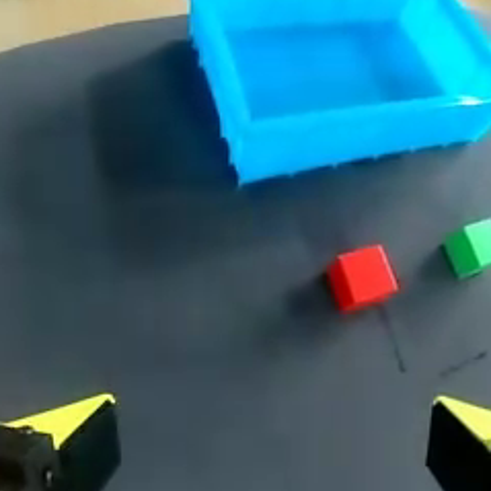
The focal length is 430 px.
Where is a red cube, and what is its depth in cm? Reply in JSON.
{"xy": [362, 278], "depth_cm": 25.1}
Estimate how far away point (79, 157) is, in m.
0.28
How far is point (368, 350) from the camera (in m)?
0.26
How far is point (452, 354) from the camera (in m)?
0.27
